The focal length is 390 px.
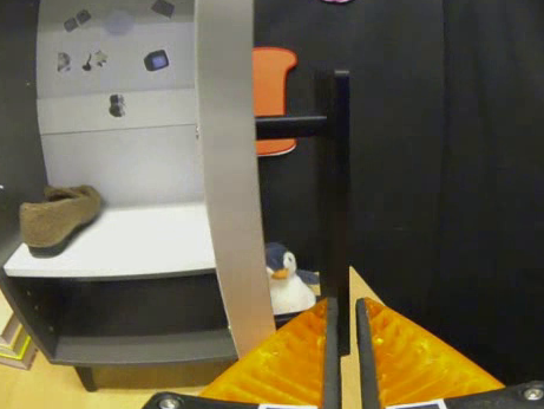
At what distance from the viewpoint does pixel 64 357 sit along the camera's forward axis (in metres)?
0.503

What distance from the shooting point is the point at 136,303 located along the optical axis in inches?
26.37

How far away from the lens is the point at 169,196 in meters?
0.732

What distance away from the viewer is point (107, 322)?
608mm

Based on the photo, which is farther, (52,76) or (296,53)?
(296,53)

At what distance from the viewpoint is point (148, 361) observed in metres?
0.523

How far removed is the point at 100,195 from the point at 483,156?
941mm

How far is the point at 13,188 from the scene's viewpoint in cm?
50.2

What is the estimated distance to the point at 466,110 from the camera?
938 mm

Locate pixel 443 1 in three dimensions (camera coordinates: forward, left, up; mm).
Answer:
(890, -483, 664)

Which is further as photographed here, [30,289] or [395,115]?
[395,115]

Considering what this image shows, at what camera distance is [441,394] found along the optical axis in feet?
0.272

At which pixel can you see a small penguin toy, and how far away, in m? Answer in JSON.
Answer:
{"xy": [283, 280], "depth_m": 0.727}

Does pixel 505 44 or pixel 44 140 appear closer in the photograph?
pixel 44 140

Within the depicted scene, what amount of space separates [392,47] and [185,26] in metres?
0.568

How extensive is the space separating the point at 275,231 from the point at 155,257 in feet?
1.839

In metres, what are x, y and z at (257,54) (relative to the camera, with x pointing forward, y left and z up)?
(0.850, 0.043, 0.399)

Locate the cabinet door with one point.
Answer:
[227, 56]

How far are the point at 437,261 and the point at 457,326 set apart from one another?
10.57 inches
